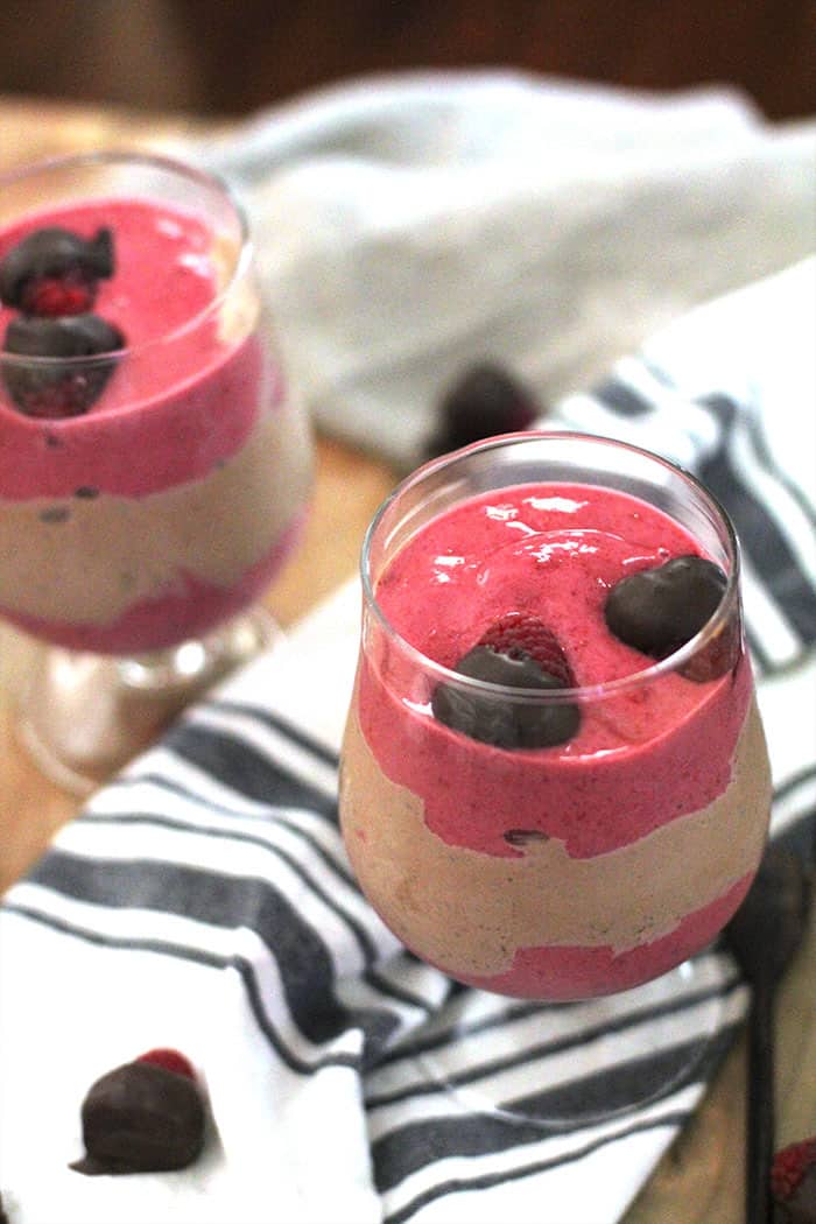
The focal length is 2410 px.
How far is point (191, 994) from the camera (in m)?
0.482
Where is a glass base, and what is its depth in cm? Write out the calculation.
Pixel: (572, 1052)
Opposite edges: (374, 1094), (726, 1022)
Span in the image = sqrt((726 - 374)^2 + (1094 - 1022)^2) = 359 px
Real span ≈ 7.2 cm
Depth = focal length * real span / span in the image = 2410 * 7.2 / 359 = 48.3 cm
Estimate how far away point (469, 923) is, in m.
0.435
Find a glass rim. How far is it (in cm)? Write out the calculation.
Pixel: (576, 689)
Opposite edges: (360, 568), (738, 593)
Span in the image = sqrt((738 - 360)^2 + (593 - 568)^2) = 379 px
Real span ≈ 6.4 cm
Depth = focal length * real span / span in the image = 2410 * 6.4 / 379 = 40.7 cm
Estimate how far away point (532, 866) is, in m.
0.421
